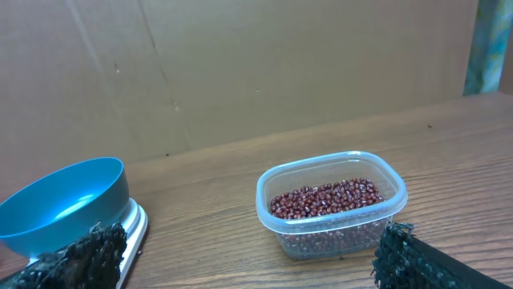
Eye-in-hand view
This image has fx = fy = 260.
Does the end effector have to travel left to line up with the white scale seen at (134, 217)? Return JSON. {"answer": true}
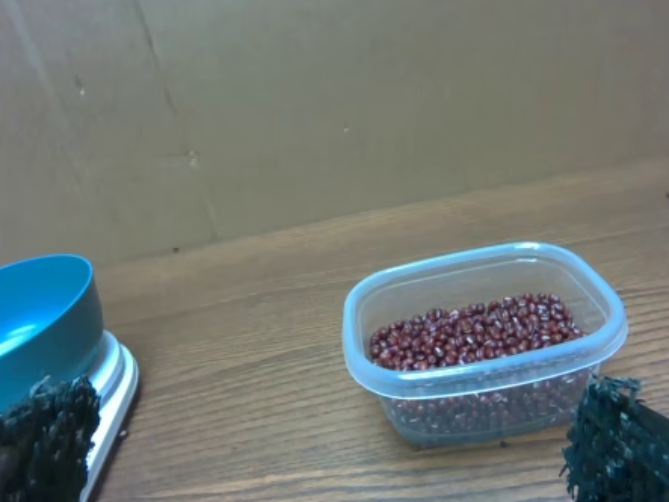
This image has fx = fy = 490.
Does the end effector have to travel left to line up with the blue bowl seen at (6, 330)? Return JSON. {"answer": true}
